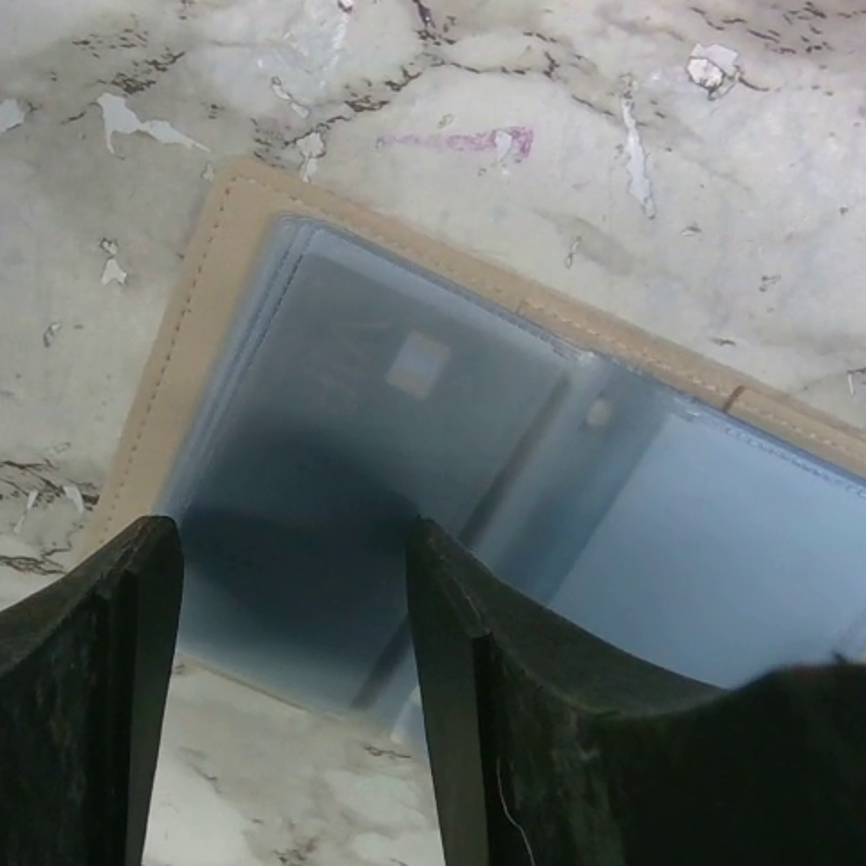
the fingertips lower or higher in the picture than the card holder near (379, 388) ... lower
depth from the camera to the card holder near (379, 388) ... 0.151 m
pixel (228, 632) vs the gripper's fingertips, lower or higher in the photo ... lower
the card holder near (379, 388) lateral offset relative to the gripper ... 0.017 m right
